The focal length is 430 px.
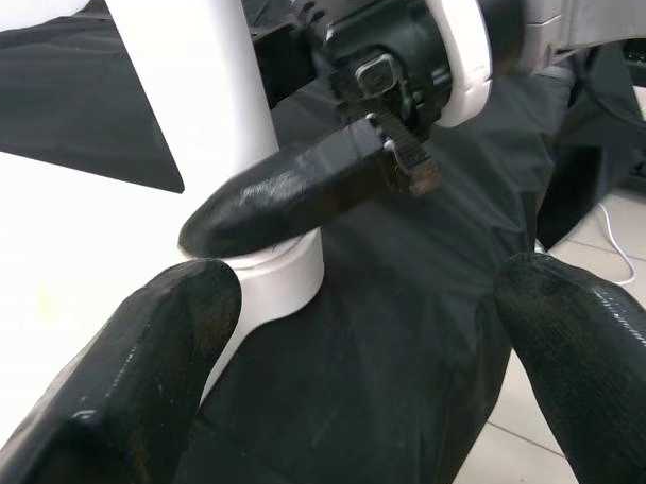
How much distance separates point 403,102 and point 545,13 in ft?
0.178

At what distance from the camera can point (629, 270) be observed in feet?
3.157

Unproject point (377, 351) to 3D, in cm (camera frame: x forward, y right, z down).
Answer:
(18.0, 2.3, 4.5)

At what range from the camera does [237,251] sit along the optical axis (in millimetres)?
125

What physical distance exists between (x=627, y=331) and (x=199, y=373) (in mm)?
71

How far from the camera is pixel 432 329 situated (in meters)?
0.184

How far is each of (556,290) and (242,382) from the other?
132mm

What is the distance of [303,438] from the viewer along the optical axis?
0.159 meters

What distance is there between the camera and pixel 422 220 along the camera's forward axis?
230mm

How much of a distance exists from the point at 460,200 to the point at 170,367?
20.3 cm

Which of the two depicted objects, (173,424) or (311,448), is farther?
(311,448)

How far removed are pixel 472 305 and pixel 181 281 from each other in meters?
0.146

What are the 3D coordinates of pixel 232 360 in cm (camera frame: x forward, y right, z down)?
(18.5, -3.9, 5.0)

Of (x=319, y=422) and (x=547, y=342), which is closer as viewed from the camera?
(x=547, y=342)

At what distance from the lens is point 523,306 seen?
0.293ft

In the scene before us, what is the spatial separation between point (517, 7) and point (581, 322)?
0.107 m

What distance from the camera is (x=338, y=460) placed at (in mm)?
152

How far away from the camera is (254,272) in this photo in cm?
16.9

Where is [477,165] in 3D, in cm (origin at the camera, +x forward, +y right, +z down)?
(25.7, 9.2, -4.6)

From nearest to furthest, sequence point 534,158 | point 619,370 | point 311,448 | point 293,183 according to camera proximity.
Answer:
point 619,370
point 293,183
point 311,448
point 534,158

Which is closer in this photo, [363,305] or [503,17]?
[503,17]

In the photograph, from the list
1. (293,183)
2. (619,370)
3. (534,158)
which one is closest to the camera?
(619,370)

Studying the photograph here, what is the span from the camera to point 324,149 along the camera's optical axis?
0.372ft
